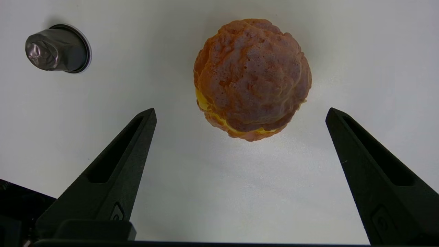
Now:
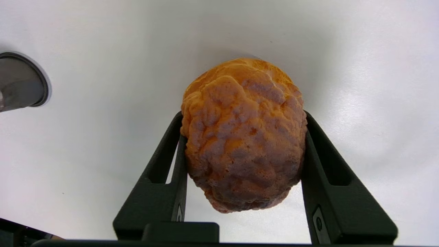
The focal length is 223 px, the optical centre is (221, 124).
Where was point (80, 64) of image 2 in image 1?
[118, 34]
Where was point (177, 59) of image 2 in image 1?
[201, 29]
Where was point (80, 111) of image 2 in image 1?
[114, 77]
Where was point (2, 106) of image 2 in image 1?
[56, 65]
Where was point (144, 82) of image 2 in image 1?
[172, 49]
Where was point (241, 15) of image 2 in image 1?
out of view
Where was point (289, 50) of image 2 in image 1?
[293, 20]
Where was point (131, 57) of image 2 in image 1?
[162, 28]
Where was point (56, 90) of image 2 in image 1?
[94, 58]
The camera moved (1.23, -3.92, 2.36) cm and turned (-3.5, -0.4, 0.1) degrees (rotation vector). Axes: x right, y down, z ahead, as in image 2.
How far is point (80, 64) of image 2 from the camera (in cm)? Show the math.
In image 1: (118, 34)
Lens distortion: small
With the camera's turn undone = (118, 34) rotated by (3.5, 0.4, -0.1) degrees = (117, 18)
Shift in y = 18 − 64 = -46 px
Pixels from centre = 18 − 124 = -106 px
Depth = (focal length × move down − pixels from centre × move ahead) ÷ shift = (223 × (-3.92) − (-106) × 2.36) ÷ (-46) = (-874.16 − (-250.16)) ÷ (-46) = -624 ÷ (-46) = 13.6 cm
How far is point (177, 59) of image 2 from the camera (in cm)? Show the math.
In image 1: (201, 29)
Lens distortion: small
With the camera's turn undone = (201, 29) rotated by (3.5, 0.4, -0.1) degrees = (202, 13)
Shift in y = 13 − 59 = -46 px
Pixels from centre = 13 − 124 = -111 px
Depth = (focal length × move down − pixels from centre × move ahead) ÷ shift = (223 × (-3.92) − (-111) × 2.36) ÷ (-46) = (-874.16 − (-261.96)) ÷ (-46) = -612.2 ÷ (-46) = 13.3 cm
